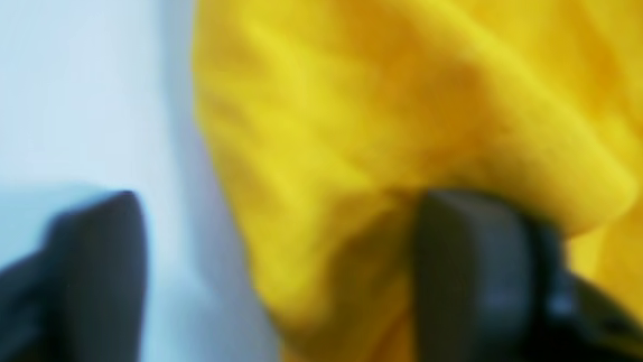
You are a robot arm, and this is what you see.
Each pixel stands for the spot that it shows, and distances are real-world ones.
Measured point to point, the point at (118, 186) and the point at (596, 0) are 0.101 m apart.
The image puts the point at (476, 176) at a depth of 0.108 m.
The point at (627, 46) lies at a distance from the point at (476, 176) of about 0.043 m.
